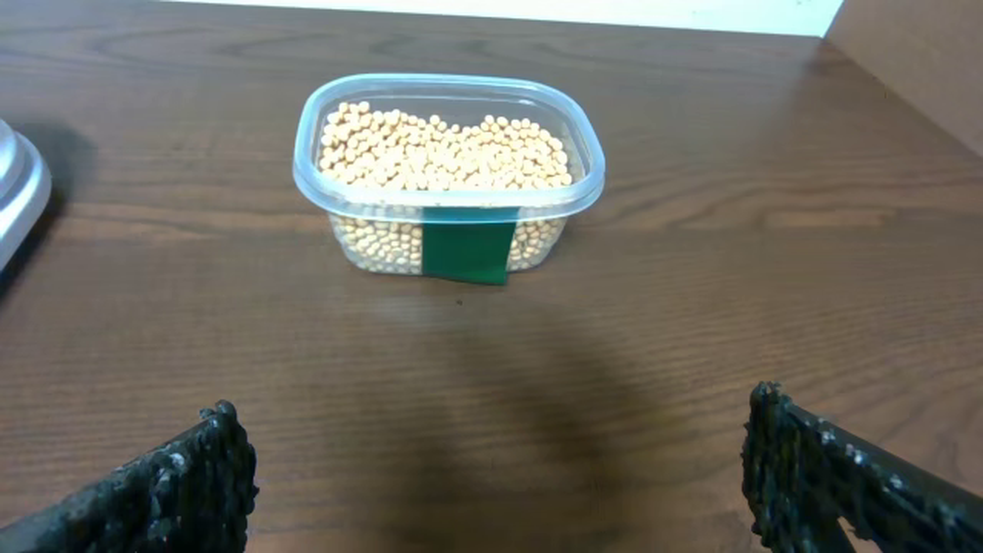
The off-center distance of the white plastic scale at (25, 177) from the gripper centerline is 259 millimeters left.
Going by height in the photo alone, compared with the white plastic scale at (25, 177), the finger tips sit lower.
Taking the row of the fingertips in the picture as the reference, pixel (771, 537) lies below it.
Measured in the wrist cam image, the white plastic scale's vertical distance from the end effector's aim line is 6 millimeters up.
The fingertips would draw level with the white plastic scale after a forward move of 199 millimeters.
